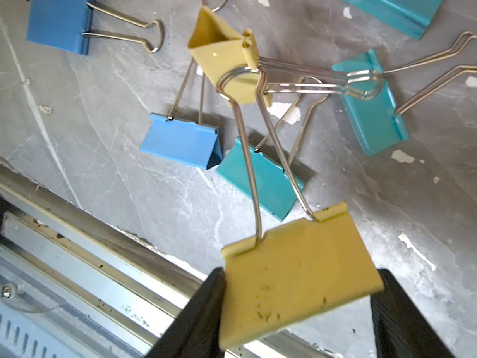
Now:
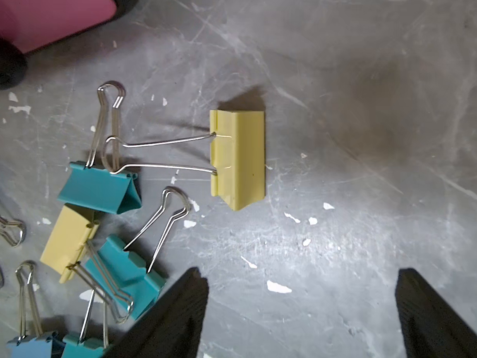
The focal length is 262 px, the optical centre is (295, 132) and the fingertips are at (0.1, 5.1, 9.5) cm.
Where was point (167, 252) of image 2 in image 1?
[422, 102]
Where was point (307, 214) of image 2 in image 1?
out of view
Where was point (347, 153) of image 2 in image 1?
out of view
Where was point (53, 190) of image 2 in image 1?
out of view
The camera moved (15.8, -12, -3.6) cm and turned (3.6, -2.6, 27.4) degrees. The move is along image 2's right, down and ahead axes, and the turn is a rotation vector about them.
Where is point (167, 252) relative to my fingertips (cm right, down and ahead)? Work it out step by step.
Match in image 1: (422, 102)
Lens distortion: small
With the camera's turn undone = (422, 102) rotated by (-3.6, 2.6, -27.4) degrees = (410, 59)
Parallax in x = 410 - 167 = 243 px
Pixels from centre = 410 - 295 = 115 px
Depth = (focal length · move right - pixels from centre · move ahead) / parallax = (262 · 15.8 - 115 · (-3.6)) / 243 = (4139.6 - (-414)) / 243 = 4553.6 / 243 = 18.7 cm
Right of the camera ≈ -9.2 cm
Down from the camera ≈ 8.0 cm
From the fingertips = (right, down, depth) - fingertips = (-9.2, 8.0, 18.7) - (0.1, 5.1, 9.5) = (-9.3, 2.9, 9.2) cm
If I closed now, would that point be between the fingertips? no
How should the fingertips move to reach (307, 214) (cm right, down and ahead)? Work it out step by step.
Match in image 1: out of view, so can't triangulate
Depth ≈ 15.9 cm
Right of the camera ≈ 0.7 cm
Down from the camera ≈ 4.6 cm
From the fingertips = (right, down, depth) - fingertips = (0.7, 4.6, 15.9) - (0.1, 5.1, 9.5) = (0.6, -0.5, 6.4) cm
If I closed now, would that point be between the fingertips? no
